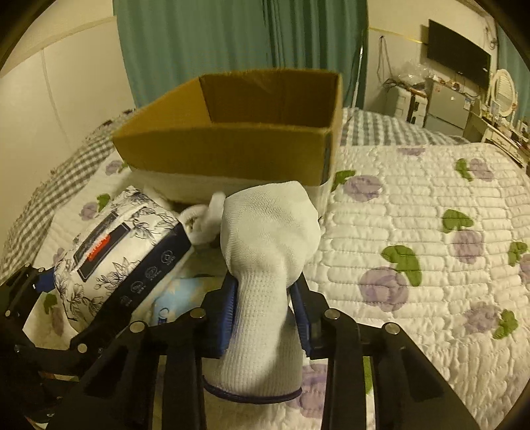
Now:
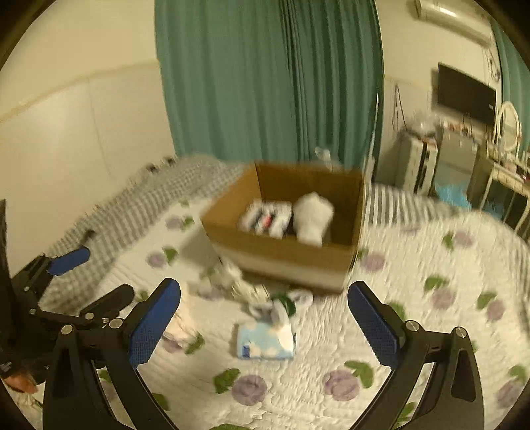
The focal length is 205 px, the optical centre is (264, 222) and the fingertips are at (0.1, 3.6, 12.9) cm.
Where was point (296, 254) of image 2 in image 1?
[240, 156]
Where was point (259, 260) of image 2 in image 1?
[188, 181]
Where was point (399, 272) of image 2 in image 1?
[404, 203]
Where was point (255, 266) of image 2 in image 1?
[185, 193]
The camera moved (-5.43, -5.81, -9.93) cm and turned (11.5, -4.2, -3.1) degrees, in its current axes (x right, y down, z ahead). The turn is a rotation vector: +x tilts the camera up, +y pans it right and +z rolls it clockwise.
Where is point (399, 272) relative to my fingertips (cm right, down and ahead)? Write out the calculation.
Match in image 1: (404, 203)
Lens distortion: too large to triangulate
Depth ≈ 27.1 cm
Right of the camera ≈ 22.0 cm
Down from the camera ≈ 8.2 cm
From the fingertips = (right, down, depth) − fingertips = (22.0, 8.2, 27.1) − (0.1, 3.6, 12.9) = (21.9, 4.6, 14.2) cm
Between the fingers? no
